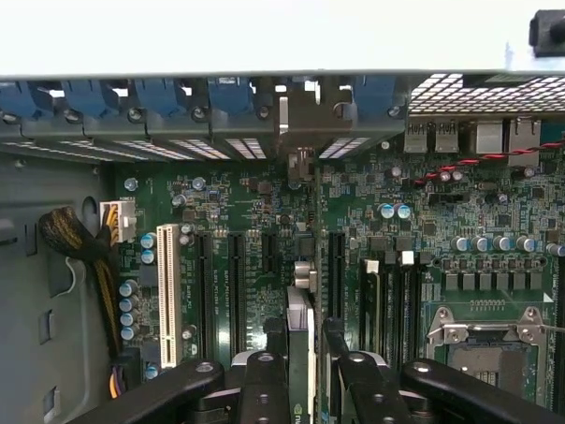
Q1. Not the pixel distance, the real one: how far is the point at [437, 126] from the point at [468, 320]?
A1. 12.1 cm.

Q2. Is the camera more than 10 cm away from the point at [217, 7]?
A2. No.

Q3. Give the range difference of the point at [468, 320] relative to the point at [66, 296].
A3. 4.1 cm.

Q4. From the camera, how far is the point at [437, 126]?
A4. 20.6 cm.

